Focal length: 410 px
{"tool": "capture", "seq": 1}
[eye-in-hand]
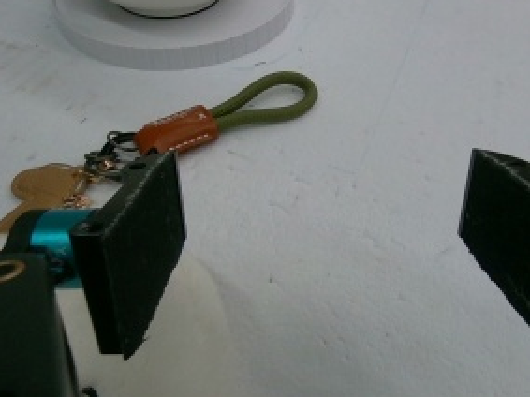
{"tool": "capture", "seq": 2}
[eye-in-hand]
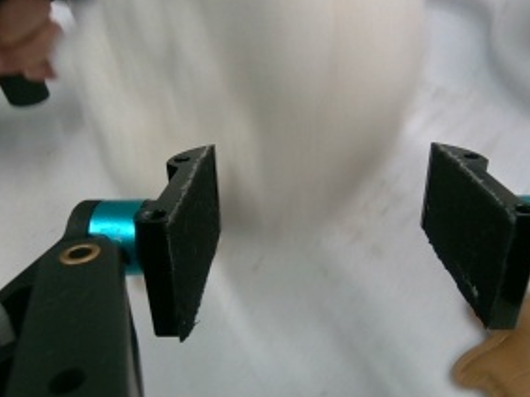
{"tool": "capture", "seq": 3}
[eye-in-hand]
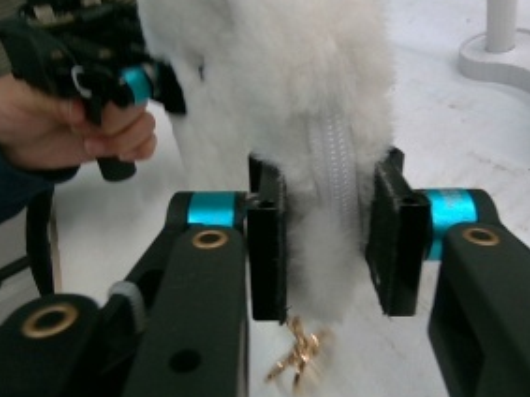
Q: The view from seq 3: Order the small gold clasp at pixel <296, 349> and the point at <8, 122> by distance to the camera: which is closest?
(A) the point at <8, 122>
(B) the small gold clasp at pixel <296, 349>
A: (B) the small gold clasp at pixel <296, 349>
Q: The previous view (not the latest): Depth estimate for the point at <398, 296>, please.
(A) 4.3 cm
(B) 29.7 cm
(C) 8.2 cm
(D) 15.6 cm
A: (D) 15.6 cm
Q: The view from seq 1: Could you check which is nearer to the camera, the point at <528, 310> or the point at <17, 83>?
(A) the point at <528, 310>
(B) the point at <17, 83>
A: (A) the point at <528, 310>
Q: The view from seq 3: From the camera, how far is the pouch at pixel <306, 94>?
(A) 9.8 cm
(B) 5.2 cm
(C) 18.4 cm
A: (A) 9.8 cm
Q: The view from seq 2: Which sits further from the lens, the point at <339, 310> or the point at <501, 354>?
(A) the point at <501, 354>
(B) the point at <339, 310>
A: (B) the point at <339, 310>
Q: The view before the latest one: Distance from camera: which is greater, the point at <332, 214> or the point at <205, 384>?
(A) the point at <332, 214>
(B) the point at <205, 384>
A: (A) the point at <332, 214>
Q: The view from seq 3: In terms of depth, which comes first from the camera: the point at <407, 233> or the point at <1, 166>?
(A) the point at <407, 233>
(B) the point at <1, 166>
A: (A) the point at <407, 233>
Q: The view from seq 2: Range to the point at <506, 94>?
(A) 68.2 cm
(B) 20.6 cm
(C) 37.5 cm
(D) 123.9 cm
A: (B) 20.6 cm
